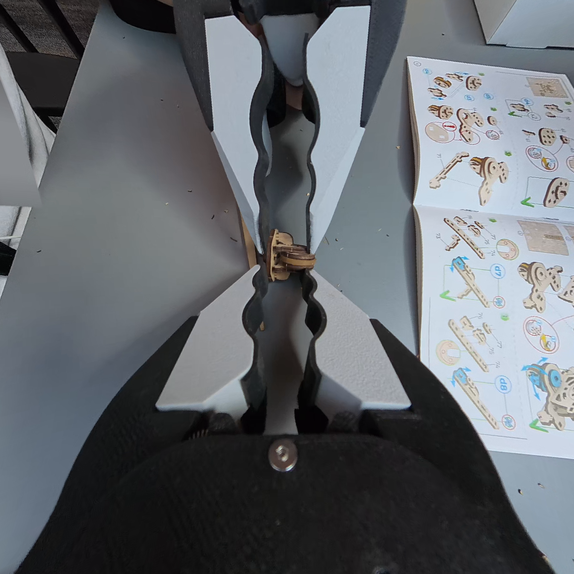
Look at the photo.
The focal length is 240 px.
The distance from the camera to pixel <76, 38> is twenty-two inches.
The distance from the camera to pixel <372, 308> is six inches.
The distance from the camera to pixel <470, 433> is two inches.
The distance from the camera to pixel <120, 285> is six inches.
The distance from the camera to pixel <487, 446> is five inches.
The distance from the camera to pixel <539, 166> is seven inches.
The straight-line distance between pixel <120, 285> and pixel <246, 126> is five inches.
